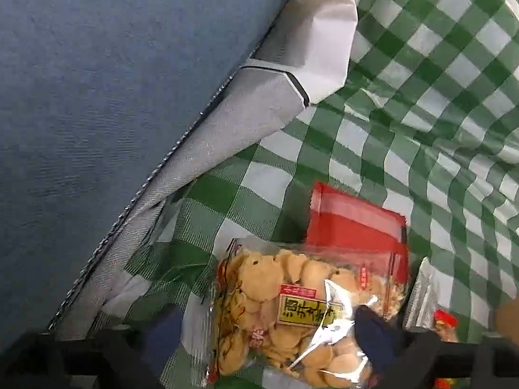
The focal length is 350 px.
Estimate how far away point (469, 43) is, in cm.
31.3
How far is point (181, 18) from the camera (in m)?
0.136
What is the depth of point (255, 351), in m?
0.184
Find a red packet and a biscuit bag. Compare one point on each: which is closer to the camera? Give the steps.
Red packet: pixel (347, 222), depth: about 22.6 cm
Biscuit bag: pixel (283, 305), depth: about 17.3 cm
Comparison: 17.3 < 22.6
Answer: biscuit bag
